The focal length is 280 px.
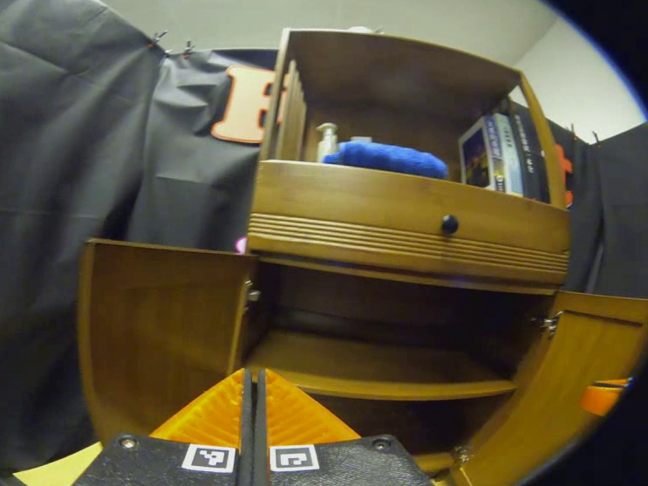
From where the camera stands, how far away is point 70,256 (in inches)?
14.97

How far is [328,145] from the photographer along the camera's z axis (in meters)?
0.610

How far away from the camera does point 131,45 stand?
45.7cm

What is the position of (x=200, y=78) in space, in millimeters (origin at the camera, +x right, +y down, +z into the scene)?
(-371, -624, 705)

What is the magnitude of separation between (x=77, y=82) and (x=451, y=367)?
1083mm

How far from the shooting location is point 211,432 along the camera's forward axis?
0.071 meters

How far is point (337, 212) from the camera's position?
36.8cm

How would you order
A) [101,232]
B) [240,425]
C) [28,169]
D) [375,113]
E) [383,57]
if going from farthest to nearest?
1. [375,113]
2. [383,57]
3. [101,232]
4. [28,169]
5. [240,425]

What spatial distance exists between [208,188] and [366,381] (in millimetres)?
620

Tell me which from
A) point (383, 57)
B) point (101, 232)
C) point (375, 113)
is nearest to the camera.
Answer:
point (101, 232)

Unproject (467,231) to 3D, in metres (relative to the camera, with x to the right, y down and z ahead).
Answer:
(0.205, -0.017, 0.357)

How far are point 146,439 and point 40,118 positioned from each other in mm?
623

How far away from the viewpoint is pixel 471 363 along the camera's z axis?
0.521 meters

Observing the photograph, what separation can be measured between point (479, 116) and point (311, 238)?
70.6cm

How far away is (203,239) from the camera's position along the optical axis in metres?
0.663

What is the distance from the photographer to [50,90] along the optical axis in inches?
10.45

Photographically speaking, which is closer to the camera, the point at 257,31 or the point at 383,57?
the point at 383,57

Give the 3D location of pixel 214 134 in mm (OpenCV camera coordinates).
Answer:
(-302, -359, 703)

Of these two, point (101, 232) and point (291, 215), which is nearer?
point (291, 215)

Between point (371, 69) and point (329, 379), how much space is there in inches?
30.47

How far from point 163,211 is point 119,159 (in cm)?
19.3

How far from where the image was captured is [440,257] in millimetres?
356

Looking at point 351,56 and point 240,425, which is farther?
point 351,56
